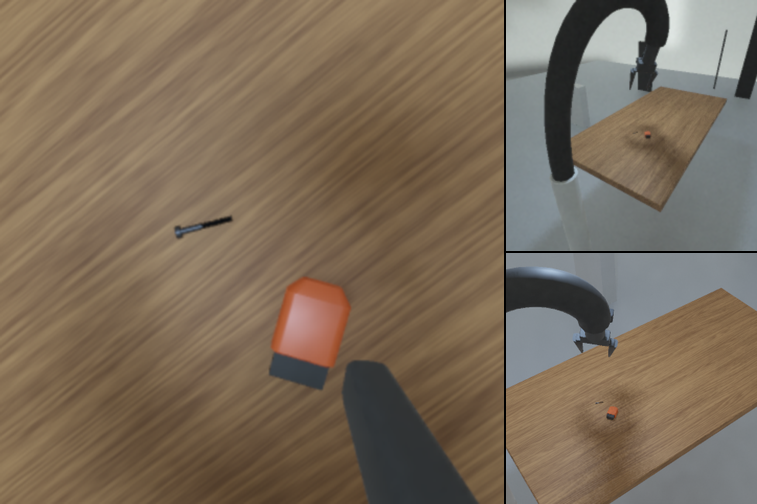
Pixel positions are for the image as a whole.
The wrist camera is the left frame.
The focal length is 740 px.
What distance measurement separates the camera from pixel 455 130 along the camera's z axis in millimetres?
305

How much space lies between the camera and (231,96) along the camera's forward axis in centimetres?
30.6

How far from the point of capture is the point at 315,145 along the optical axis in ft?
1.007

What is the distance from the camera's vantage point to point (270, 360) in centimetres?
31.6

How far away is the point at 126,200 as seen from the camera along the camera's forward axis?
312mm

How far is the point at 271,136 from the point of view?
1.008ft

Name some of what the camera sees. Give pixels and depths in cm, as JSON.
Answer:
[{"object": "bolt", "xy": [200, 226], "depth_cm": 30.7}, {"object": "plug", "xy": [308, 331], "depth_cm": 29.7}]

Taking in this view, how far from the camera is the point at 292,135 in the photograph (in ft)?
1.007

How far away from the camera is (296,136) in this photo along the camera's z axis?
307 mm
